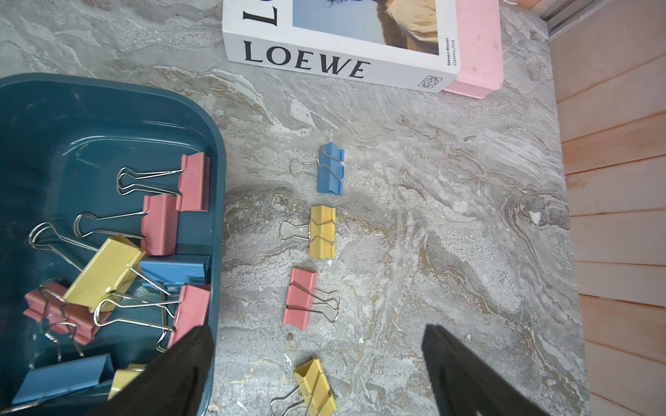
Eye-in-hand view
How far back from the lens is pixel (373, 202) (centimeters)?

28 cm.

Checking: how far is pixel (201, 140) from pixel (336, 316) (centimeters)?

22 cm.

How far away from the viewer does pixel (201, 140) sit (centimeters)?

22 cm.

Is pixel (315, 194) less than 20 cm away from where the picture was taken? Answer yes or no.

No.

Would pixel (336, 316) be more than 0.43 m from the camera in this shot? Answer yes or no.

No.

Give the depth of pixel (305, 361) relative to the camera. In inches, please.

9 in.

